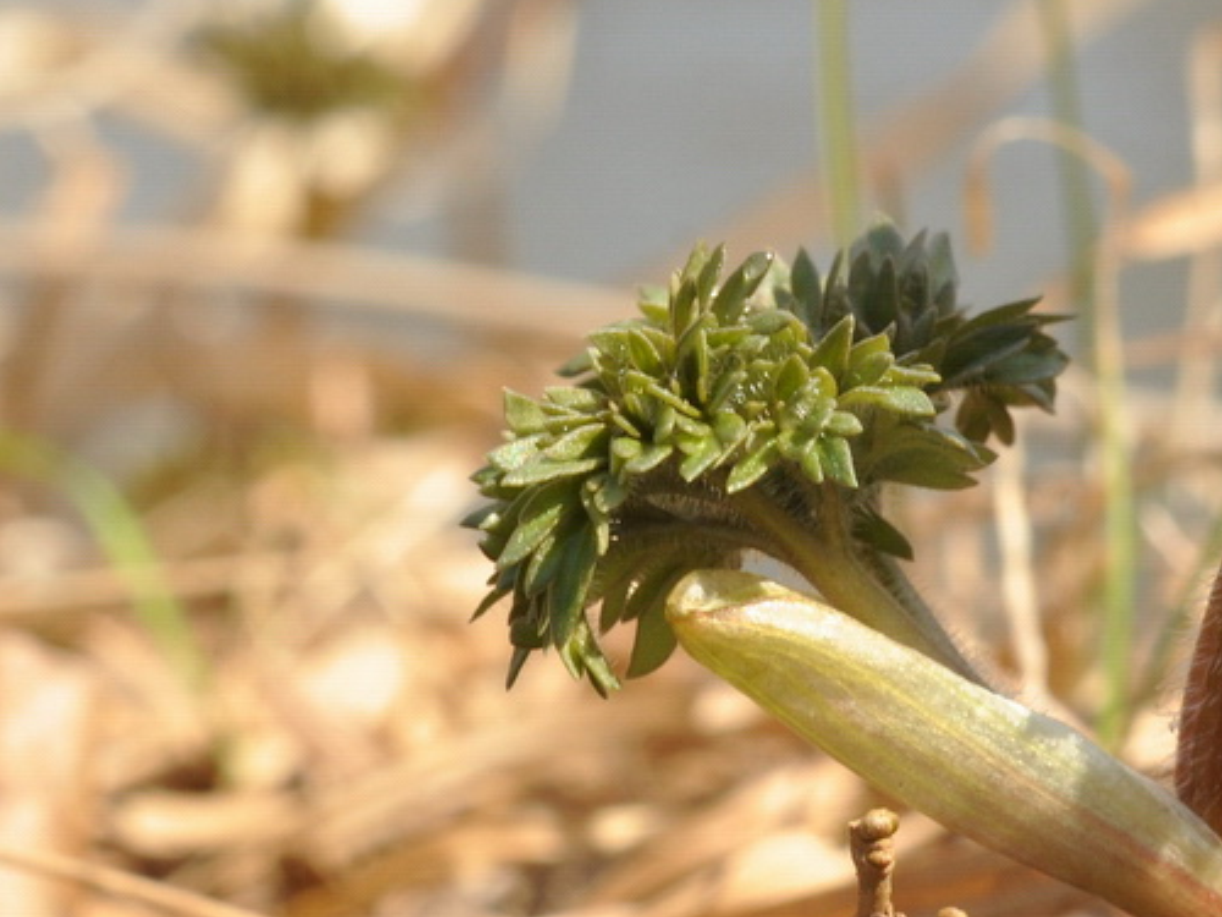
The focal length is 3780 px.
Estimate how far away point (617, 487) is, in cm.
12.9
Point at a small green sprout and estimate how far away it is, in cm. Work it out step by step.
Location: (753, 443)
Endpoints: (492, 575), (1032, 306)
Apparent size = √((1032 - 492)² + (575 - 306)²) = 603 px
Physical size ≈ 2.1 cm
Depth = focal length × physical size / apparent size = 3780 × 2.1 / 603 = 13.2 cm
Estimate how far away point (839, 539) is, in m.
0.14
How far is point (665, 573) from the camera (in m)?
0.13
